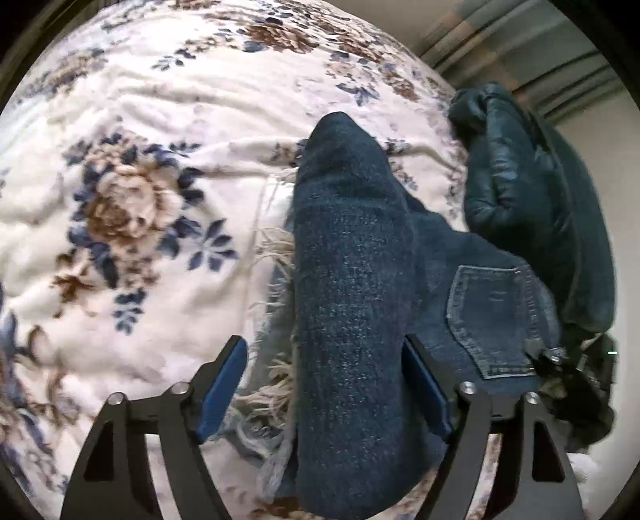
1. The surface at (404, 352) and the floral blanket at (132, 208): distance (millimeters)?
250 mm
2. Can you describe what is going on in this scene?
A dark blue denim garment lies folded on a white floral cover, with a frayed-edged light cloth partly under it. A dark puffy item sits to the right, and black gripper jaws with blue pads reach in from the bottom.
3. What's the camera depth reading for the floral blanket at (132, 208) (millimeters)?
178 mm
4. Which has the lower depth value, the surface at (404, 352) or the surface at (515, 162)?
the surface at (404, 352)
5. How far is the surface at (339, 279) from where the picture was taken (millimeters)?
104 mm
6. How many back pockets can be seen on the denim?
One pocket
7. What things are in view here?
Denim garment, floral cover, frayed cloth, dark puffy item, plaid fabric, black grippers
